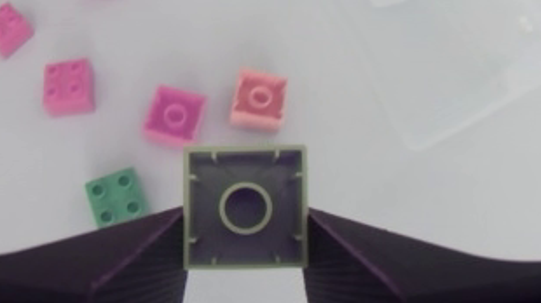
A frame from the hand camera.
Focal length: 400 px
> If I'm looking through this camera, how far away is the point at <379, 124>? (Unit: millimeters)
Approximately 271 millimetres.
> Depth of the container @ <512, 26> from the viewer? (Unit: millimeters)
It's 126 millimetres away.
> What's the distance to the olive-green brick @ <245, 195> from the camera position? (Unit: millimeters)
Looks like 99 millimetres.
